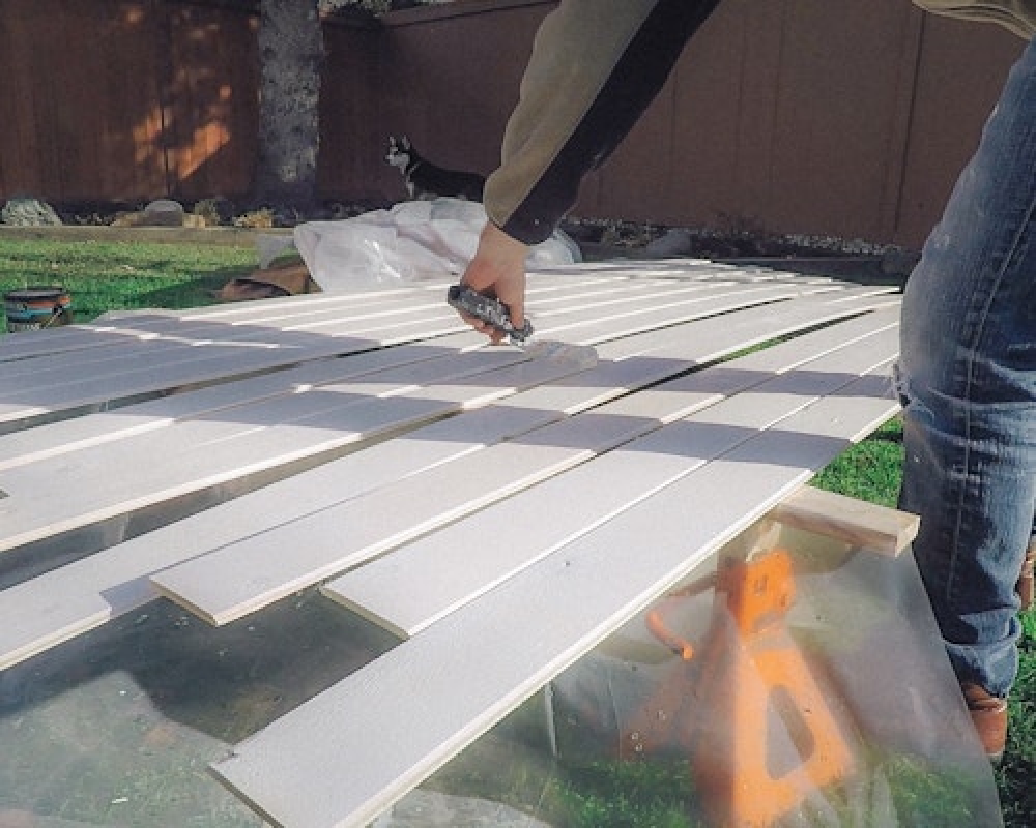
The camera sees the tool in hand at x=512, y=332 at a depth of 8 feet.
